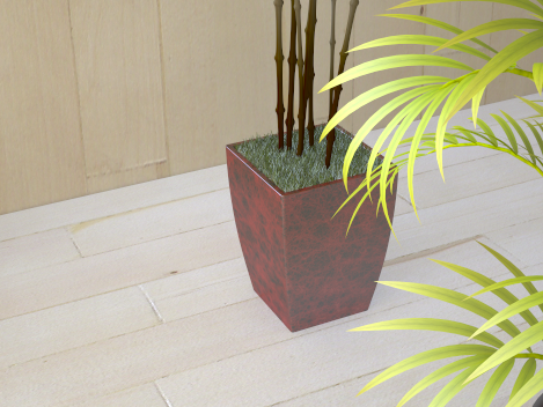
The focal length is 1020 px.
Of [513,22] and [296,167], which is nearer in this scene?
[513,22]

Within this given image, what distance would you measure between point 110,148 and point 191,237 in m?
0.28

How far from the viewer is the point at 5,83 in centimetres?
190

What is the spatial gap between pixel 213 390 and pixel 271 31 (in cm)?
87

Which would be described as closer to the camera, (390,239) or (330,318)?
(330,318)

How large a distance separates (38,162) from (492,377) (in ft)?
3.94

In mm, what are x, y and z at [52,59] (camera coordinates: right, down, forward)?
(-418, -274, 1922)

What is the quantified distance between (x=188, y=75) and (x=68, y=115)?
0.85 feet

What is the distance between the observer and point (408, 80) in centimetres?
94

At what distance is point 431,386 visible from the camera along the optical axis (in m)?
1.54

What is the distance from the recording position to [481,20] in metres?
2.36

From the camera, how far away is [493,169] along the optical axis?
2.16 m

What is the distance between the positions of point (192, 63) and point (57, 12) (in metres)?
0.31

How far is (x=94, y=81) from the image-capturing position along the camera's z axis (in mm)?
1981

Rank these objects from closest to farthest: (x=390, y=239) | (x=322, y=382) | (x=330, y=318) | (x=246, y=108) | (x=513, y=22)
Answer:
1. (x=513, y=22)
2. (x=322, y=382)
3. (x=330, y=318)
4. (x=390, y=239)
5. (x=246, y=108)

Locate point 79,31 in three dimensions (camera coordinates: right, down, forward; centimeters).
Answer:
(-37, -33, 192)

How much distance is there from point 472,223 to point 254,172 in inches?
22.4

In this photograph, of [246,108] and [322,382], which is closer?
[322,382]

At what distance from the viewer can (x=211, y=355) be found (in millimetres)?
1602

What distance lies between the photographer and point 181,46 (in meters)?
2.04

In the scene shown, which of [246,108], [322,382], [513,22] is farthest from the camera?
[246,108]

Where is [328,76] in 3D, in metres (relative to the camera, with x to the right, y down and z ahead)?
(0.12, -0.28, 2.23)

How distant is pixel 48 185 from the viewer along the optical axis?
203 cm
